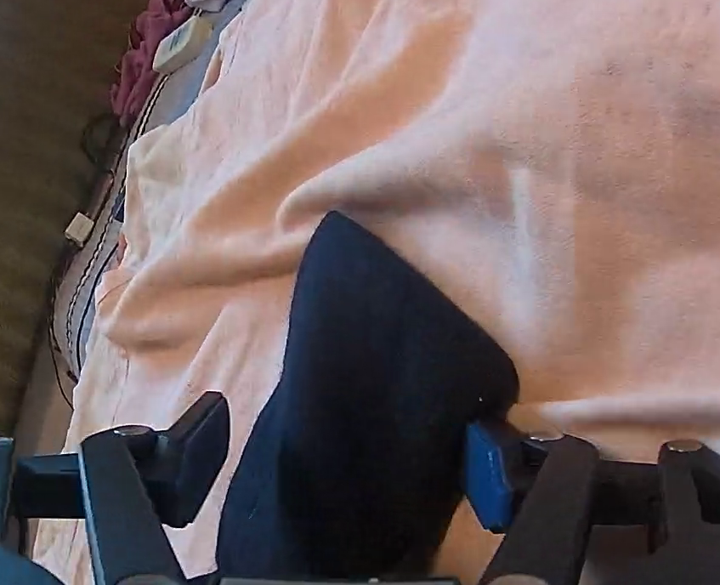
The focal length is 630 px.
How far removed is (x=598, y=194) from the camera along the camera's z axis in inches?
4.06

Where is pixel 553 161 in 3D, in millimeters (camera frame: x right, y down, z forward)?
(35, -23, 110)

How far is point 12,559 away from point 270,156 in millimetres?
183

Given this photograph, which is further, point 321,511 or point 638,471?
point 321,511

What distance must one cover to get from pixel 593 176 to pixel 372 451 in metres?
0.068

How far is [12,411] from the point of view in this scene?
1.164m

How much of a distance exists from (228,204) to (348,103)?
0.241ft

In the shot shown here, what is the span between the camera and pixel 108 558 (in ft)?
0.207

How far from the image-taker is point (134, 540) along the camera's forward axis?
67mm

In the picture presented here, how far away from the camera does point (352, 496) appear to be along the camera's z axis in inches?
4.97

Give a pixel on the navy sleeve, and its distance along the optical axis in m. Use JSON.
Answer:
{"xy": [378, 370], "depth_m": 0.129}

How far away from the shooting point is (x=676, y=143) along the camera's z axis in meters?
0.091

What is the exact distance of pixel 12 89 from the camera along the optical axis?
110.3cm

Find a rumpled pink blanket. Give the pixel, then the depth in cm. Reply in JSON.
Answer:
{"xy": [684, 30], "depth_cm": 8.9}

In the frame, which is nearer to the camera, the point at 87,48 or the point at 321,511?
the point at 321,511

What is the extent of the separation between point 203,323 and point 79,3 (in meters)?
1.203

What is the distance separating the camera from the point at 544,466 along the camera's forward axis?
0.281ft

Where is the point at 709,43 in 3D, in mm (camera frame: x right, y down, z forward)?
(57, -39, 85)
